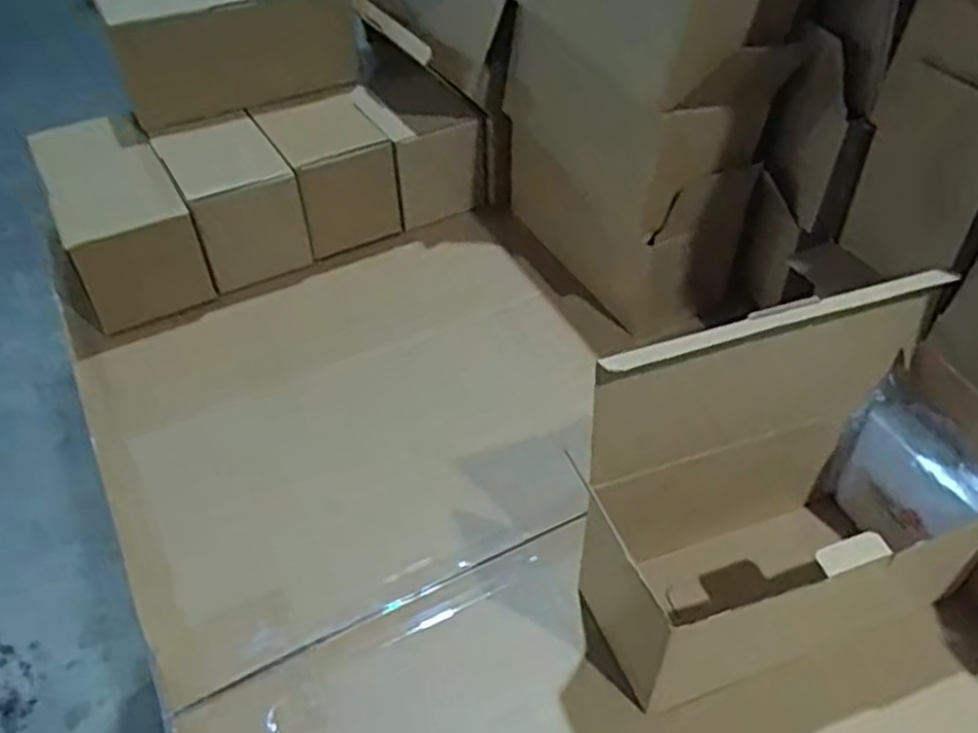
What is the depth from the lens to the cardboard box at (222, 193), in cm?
73.7
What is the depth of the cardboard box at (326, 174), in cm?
77.8
